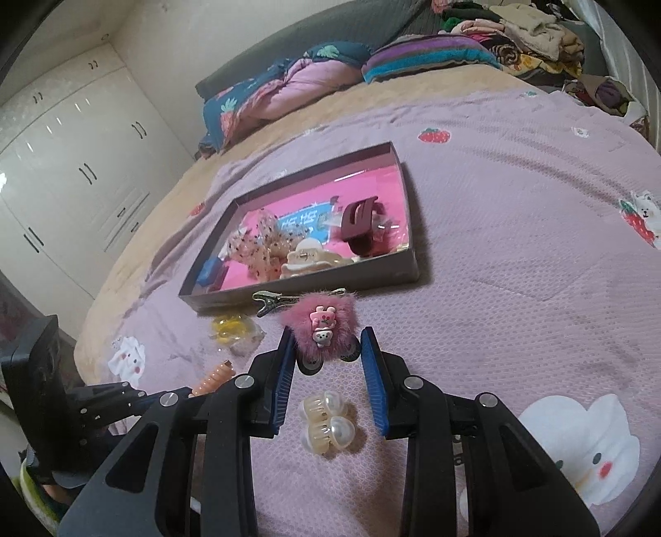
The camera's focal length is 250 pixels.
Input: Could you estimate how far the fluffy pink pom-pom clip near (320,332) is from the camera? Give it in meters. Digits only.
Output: 0.11
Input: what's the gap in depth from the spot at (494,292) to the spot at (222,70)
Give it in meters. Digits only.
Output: 1.40
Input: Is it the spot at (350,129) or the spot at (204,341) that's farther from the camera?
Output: spot at (350,129)
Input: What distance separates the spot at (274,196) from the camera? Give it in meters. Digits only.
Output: 0.43
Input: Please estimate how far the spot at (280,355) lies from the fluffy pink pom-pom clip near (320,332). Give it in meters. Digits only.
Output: 0.02
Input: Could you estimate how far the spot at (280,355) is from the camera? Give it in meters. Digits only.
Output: 0.09
